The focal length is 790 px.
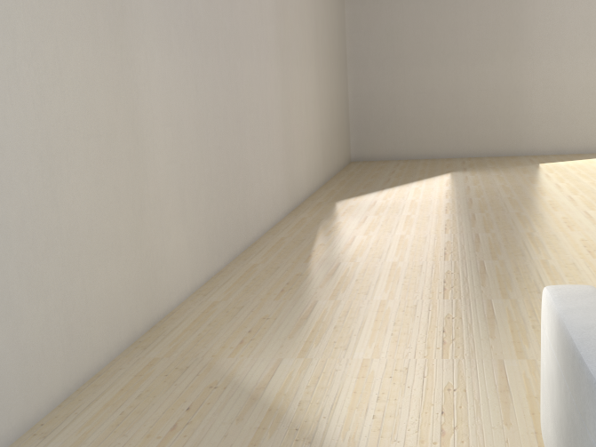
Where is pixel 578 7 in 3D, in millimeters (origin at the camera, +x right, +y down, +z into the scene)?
(3841, -2951, 10748)

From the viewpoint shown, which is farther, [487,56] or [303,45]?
[487,56]

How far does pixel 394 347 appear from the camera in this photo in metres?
3.33

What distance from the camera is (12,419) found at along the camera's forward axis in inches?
103

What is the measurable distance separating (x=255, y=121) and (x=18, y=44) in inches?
130

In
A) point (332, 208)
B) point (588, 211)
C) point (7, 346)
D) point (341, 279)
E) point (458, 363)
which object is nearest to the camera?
point (7, 346)

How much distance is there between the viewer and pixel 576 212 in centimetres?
633

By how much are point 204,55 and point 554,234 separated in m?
2.71

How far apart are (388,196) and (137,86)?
14.5 ft

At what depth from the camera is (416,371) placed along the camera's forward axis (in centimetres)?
304

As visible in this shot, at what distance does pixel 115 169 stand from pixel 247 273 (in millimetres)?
1561

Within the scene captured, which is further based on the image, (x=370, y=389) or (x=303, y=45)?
(x=303, y=45)

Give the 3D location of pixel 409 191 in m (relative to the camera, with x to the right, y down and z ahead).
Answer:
(1.15, -0.33, 8.13)

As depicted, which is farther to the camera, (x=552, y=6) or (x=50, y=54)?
(x=552, y=6)

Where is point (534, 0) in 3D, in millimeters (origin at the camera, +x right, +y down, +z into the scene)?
(3254, -3067, 10841)

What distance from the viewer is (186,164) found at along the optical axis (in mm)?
4403

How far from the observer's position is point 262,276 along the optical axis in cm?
474

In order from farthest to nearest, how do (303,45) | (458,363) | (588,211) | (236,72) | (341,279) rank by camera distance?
(303,45) > (588,211) > (236,72) > (341,279) > (458,363)

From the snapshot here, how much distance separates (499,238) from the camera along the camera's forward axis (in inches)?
216

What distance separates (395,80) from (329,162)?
2425 millimetres

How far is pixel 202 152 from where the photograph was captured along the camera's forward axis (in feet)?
15.3

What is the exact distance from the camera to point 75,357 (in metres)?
3.06

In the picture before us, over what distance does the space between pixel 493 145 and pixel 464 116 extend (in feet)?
1.93
